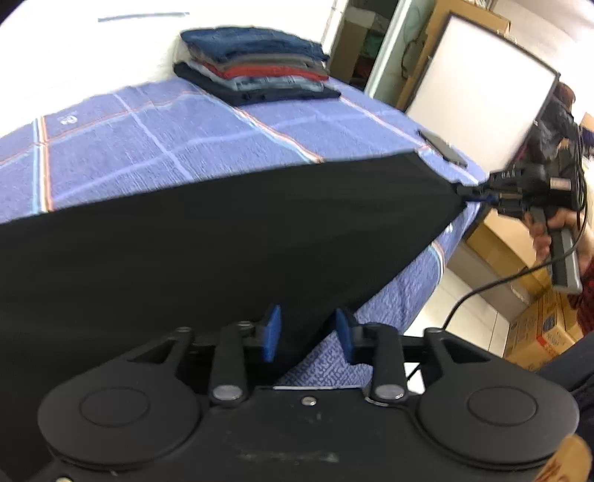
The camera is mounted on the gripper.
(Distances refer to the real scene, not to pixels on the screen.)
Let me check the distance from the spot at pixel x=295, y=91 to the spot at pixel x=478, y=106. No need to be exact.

1.00 metres

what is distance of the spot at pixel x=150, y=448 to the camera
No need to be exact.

0.04 metres

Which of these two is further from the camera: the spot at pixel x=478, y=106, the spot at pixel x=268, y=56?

the spot at pixel x=478, y=106

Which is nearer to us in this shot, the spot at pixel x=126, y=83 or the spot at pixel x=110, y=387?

the spot at pixel x=110, y=387

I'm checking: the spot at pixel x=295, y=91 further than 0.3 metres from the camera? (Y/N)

Y

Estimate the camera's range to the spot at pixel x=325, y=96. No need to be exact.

0.58 metres

